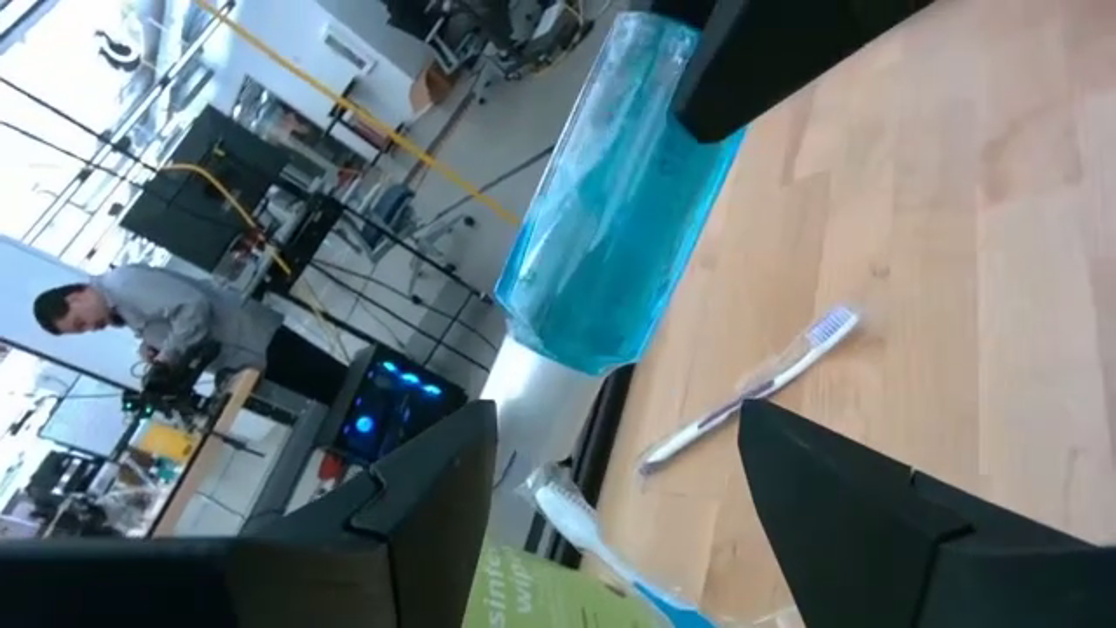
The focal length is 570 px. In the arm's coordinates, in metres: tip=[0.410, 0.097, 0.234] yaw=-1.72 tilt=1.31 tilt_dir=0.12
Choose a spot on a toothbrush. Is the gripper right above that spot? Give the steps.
Toothbrush: pixel (830, 328)
Going straight down, the gripper lands: below the picture
Offset right in the picture ~ 0.008 m
Offset up in the picture ~ 0.191 m
Picture right, in the arm's axes = (cos(yaw), sin(yaw)) = (cos(-1.72), sin(-1.72)) = (-0.149, -0.989)
Picture up, in the arm's axes = (-sin(yaw), cos(yaw)) = (0.989, -0.149)
Move = offset right * picture right + offset up * picture up = 0.008 * (-0.149, -0.989) + 0.191 * (0.989, -0.149) = (0.188, -0.036) m
New position = tip + move = (0.410, 0.097) + (0.188, -0.036) = (0.598, 0.061) m
Distance to move = sqrt(0.188**2 + (-0.036)**2) = 0.191 m
Lined up (within 0.02 m)? 0.191 >= 0.02, so no
